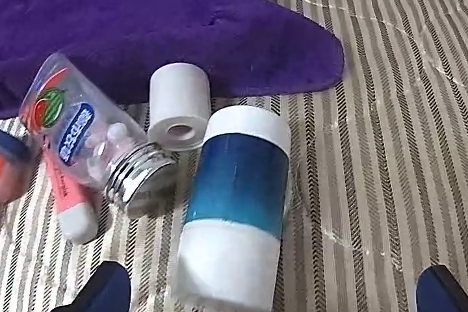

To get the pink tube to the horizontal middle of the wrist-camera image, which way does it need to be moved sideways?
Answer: right
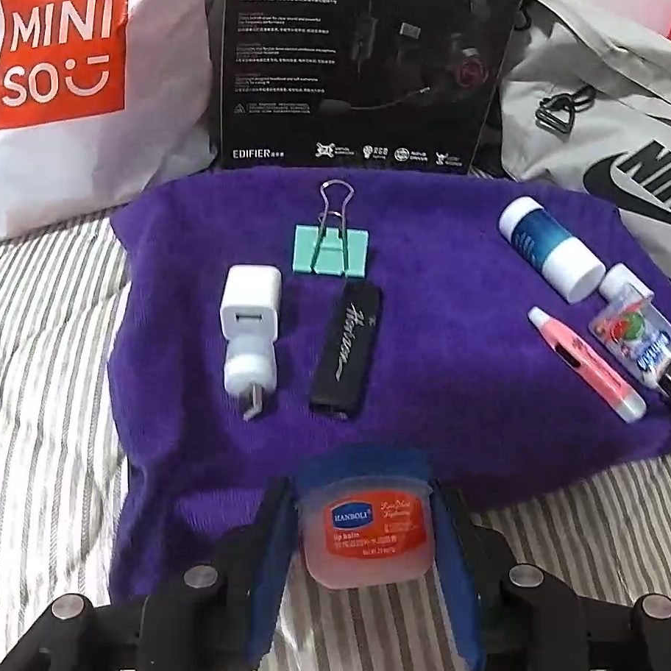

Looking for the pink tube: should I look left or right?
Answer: right
